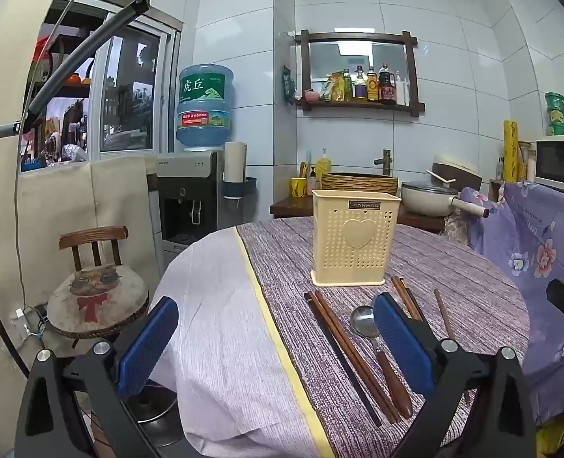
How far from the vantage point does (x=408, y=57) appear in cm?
102.9

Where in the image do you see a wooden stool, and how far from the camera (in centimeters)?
(97, 298), 46.2 centimeters

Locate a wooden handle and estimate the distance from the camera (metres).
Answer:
(393, 381), 0.195 metres

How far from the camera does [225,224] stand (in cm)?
105.1

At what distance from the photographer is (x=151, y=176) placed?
0.976 meters

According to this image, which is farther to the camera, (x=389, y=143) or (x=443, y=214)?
(x=389, y=143)

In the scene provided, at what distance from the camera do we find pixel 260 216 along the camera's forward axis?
1193 millimetres

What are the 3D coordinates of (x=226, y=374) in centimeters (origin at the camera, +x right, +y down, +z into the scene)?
(-5.6, 15.0, 21.2)

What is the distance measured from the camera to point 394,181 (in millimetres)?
1001

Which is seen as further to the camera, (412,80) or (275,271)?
(412,80)

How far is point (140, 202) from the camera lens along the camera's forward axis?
37.03 inches

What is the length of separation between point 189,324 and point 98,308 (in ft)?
1.137

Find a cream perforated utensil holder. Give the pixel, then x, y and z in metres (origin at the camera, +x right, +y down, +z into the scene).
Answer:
[355,236], at (0.116, 0.013, 0.371)

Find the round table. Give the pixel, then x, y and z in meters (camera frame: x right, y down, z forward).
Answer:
[471,290], at (0.365, 0.117, 0.347)

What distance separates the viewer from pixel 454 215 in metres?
0.858

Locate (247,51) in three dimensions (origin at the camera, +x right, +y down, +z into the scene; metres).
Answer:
(-0.165, -0.892, 0.970)

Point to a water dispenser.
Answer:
(195, 199)

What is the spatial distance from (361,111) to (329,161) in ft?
1.212

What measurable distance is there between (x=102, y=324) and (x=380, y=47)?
1803 millimetres

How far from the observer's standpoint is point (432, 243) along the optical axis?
0.600 metres

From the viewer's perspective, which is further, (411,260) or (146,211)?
(146,211)

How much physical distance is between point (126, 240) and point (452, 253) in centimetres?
116.9
